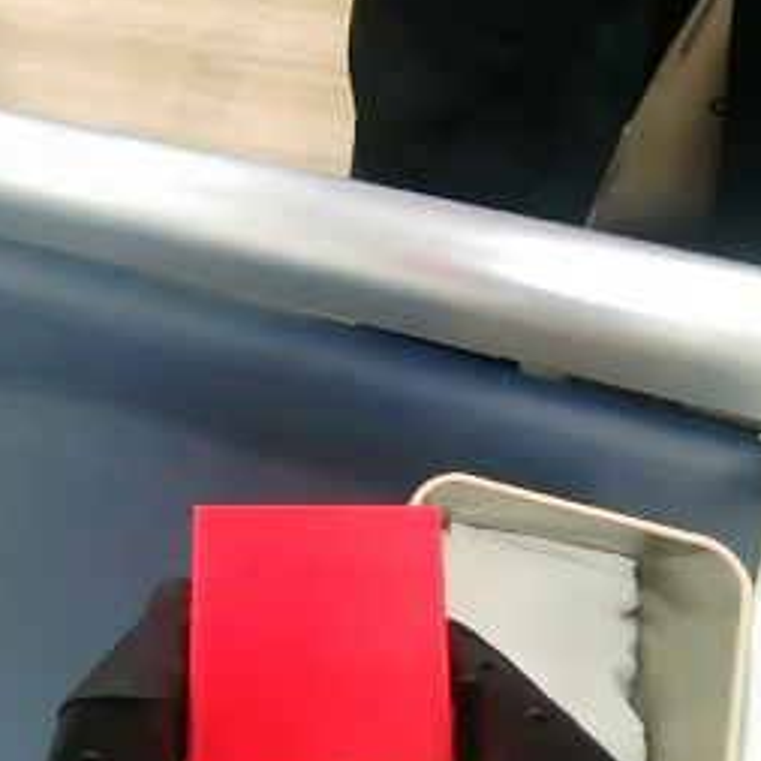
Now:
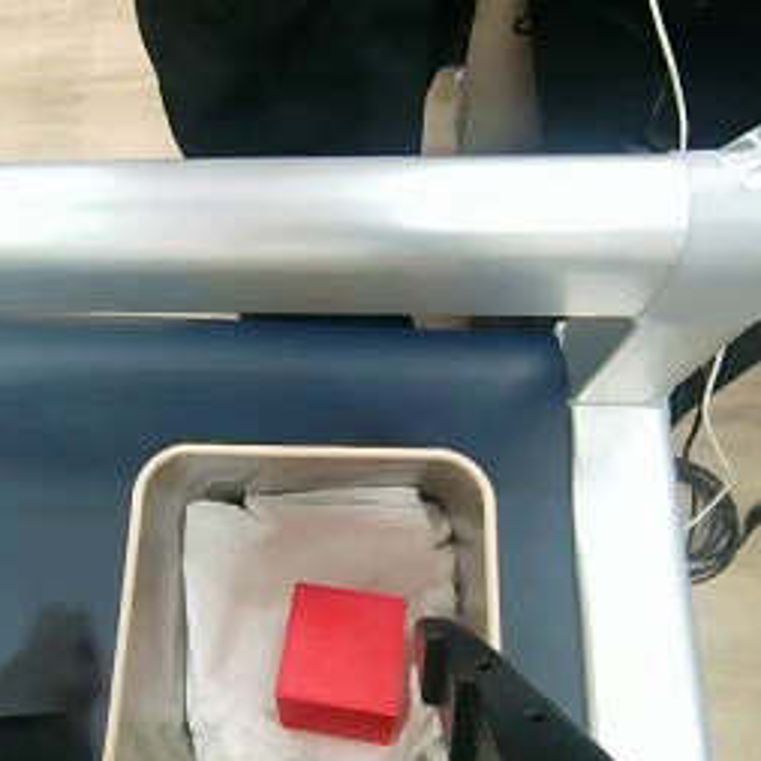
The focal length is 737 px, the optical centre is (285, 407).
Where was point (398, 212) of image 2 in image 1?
[718, 311]
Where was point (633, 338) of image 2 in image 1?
out of view
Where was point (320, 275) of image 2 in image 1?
[618, 349]
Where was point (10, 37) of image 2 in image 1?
[184, 3]
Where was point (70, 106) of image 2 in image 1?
[226, 82]
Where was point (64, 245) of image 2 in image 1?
[387, 267]
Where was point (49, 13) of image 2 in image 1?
out of view
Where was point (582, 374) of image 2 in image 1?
out of view
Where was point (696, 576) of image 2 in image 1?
hidden
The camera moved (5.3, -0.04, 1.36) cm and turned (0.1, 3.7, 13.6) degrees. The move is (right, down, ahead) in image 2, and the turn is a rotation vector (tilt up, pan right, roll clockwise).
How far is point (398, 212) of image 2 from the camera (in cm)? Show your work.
Match in image 1: (718, 311)
Lens distortion: small
Corrected for the turn = (718, 311) rotated by (-0.1, -3.7, -13.6) degrees = (624, 225)
Disparity in x = 624 - 398 = 226 px
Pixels from centre = 624 - 285 = 339 px
Depth = (focal length * move right - pixels from centre * move ahead) / disparity = (737 * 5.3 - 339 * 1.36) / 226 = (3906.1 - 461.04) / 226 = 3445.06 / 226 = 15.2 cm
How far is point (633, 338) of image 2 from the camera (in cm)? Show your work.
Match in image 1: out of view, so can't triangulate
Depth ≈ 18.9 cm
